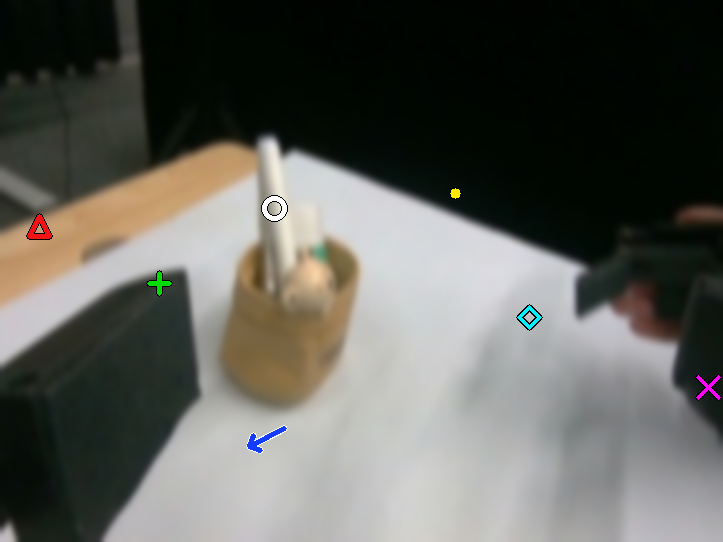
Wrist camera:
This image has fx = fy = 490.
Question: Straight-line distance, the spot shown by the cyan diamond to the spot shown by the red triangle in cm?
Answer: 42.5 cm

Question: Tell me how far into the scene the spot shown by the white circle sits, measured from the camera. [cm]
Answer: 27.1 cm

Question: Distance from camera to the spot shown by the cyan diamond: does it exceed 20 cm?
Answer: yes

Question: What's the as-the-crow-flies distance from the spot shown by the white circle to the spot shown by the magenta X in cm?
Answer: 22.7 cm

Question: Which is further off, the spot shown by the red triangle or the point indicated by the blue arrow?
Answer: the spot shown by the red triangle

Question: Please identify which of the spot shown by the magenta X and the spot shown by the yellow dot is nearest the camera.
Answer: the spot shown by the magenta X

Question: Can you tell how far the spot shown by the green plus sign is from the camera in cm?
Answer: 8.4 cm

